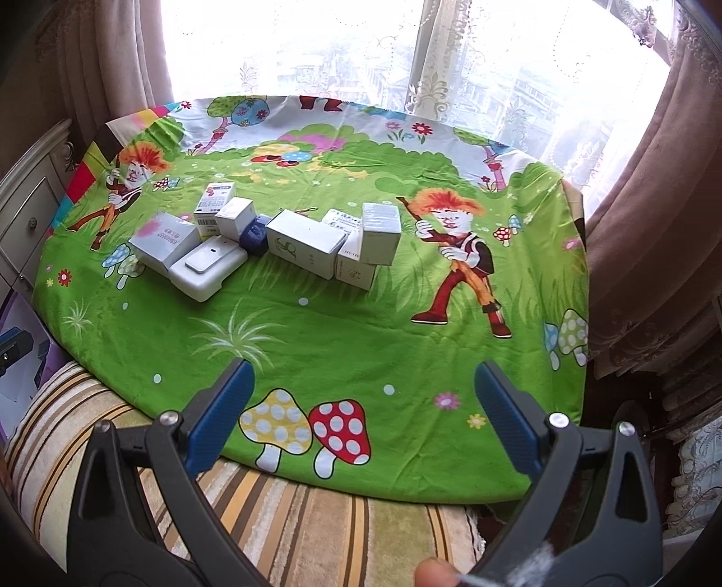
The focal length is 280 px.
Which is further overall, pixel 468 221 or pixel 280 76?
pixel 280 76

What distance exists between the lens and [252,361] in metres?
0.23

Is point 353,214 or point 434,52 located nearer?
point 353,214

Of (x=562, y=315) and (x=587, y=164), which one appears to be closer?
(x=562, y=315)

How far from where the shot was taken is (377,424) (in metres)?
0.21

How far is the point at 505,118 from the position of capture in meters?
0.48

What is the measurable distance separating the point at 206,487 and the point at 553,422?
221 mm

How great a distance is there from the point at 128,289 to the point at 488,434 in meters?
0.43

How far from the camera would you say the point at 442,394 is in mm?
235

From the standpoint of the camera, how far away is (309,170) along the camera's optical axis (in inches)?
17.01

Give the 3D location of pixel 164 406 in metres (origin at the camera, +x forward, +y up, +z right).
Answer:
(0.191, -0.117, -0.187)

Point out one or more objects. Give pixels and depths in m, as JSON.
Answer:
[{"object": "green cartoon cloth", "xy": [315, 329], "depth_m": 0.263}, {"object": "upright cube", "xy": [381, 232], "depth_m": 0.233}, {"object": "flat white box", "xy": [210, 266], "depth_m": 0.264}, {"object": "long box", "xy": [307, 245], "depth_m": 0.272}, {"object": "pink-marked box", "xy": [164, 242], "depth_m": 0.262}]

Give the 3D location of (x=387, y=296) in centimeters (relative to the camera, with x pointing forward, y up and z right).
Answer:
(29.5, -1.7, 2.5)

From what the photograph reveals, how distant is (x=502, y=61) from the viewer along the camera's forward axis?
40.2 cm

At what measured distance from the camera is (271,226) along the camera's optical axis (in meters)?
0.28

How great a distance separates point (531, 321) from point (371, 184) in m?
0.31

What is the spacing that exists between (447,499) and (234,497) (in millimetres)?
172

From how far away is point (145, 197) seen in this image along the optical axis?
0.36m
